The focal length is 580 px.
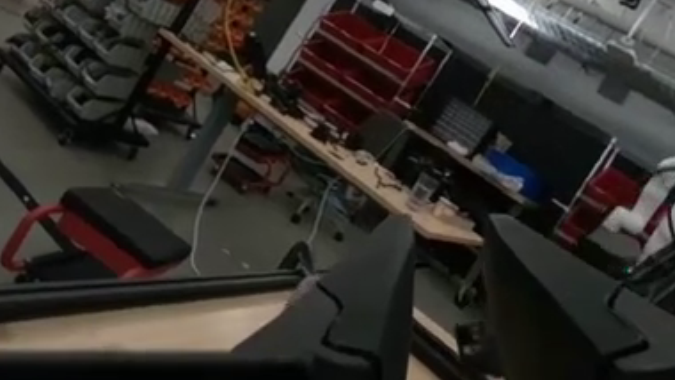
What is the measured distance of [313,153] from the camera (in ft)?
7.859

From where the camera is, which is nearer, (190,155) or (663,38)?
(190,155)

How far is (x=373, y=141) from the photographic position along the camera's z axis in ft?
12.228

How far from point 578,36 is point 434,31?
1.224m

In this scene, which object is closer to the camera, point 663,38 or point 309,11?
point 663,38

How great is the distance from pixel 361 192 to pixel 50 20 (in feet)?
7.625

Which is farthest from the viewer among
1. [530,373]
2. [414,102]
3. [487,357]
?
[414,102]

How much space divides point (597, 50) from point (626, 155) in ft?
2.960

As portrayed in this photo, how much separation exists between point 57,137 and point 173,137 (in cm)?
105.9

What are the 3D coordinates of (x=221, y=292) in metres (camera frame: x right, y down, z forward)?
(-0.126, 0.111, 0.664)

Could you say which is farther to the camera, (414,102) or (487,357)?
(414,102)

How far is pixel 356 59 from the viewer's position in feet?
16.261

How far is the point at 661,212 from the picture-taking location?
2.209 meters

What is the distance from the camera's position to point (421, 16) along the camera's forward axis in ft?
16.294

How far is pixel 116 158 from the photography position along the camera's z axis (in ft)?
10.811

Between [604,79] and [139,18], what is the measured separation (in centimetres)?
351.3

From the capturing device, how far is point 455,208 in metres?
2.651

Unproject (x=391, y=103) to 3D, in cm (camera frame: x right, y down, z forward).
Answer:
(46.4, -73.1, 481.7)

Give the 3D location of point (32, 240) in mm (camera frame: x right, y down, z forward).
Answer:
(-1044, 169, 2135)

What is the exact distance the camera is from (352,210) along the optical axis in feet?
12.739

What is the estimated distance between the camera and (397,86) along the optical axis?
484.7cm

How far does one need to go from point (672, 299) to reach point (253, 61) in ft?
9.069

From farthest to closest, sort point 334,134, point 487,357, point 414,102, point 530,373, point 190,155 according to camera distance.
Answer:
point 414,102, point 190,155, point 334,134, point 487,357, point 530,373
